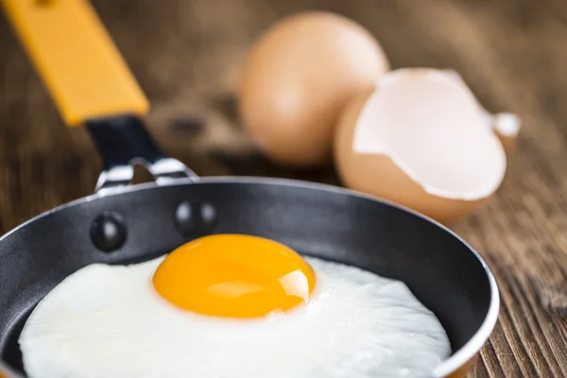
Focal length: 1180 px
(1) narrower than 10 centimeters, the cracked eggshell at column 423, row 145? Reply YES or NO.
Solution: YES
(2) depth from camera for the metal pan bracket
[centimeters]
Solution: 32.1 centimeters
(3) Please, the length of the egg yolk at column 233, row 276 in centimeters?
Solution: 3.7 centimeters
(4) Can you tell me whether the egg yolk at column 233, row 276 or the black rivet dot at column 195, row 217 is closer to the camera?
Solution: the egg yolk
